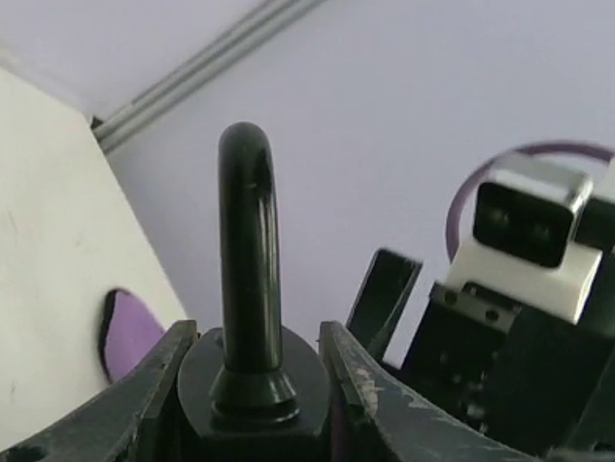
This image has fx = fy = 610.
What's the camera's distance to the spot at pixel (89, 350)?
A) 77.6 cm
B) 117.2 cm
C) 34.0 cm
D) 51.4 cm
D

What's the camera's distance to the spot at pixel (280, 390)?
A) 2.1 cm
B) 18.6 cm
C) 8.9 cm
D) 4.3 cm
C

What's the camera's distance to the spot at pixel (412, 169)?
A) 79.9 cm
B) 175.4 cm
A

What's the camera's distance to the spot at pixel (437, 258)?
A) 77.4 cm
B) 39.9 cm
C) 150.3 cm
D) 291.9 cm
A

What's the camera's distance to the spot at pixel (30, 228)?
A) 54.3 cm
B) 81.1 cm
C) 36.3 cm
A

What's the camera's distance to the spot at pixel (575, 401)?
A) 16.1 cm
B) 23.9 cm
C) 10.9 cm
B

